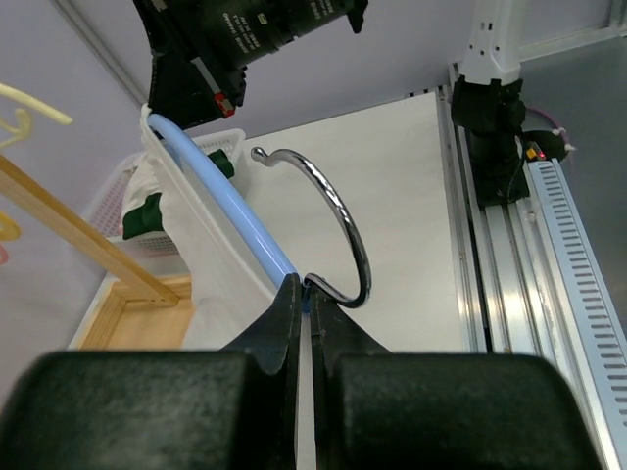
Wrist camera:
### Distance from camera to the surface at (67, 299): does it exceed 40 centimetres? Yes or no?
yes

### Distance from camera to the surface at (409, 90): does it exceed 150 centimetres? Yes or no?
no

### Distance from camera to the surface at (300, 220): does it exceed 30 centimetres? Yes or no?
yes

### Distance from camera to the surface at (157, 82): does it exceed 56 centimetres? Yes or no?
no

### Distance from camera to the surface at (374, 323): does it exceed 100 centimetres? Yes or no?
no

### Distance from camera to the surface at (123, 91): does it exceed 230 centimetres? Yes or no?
no

